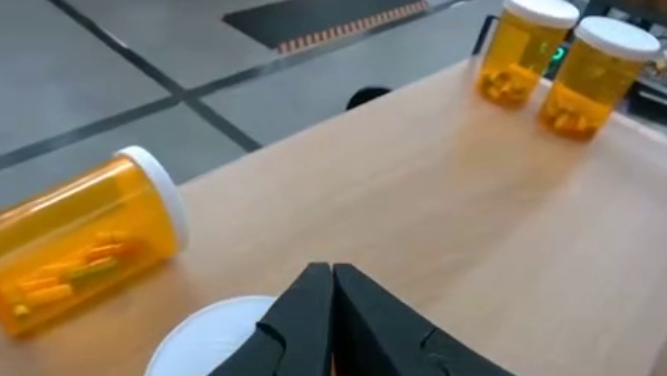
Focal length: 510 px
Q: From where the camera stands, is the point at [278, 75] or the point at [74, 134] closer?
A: the point at [74, 134]
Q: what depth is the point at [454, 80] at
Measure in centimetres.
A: approx. 37 centimeters
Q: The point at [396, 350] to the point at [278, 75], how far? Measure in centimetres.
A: approx. 231 centimeters
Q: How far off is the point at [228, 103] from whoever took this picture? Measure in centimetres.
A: approx. 204 centimeters
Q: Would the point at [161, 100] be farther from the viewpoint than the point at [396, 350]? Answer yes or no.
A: yes
